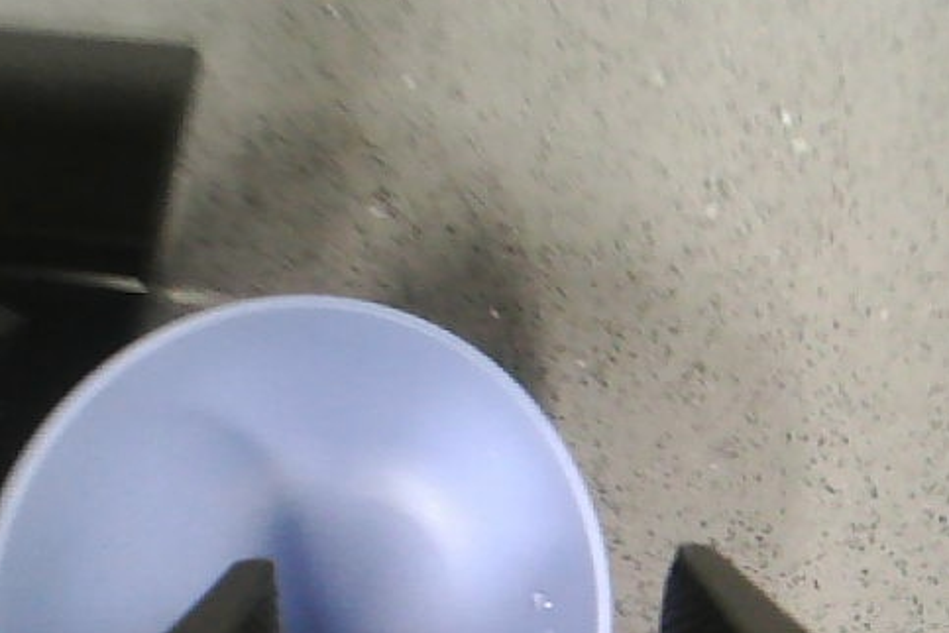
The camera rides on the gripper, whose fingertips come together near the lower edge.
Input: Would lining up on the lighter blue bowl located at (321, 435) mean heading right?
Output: no
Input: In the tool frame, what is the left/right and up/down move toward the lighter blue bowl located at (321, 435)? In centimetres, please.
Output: left by 4.5 cm; down by 4.9 cm
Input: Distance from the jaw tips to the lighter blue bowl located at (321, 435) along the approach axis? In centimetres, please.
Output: 16.0 cm
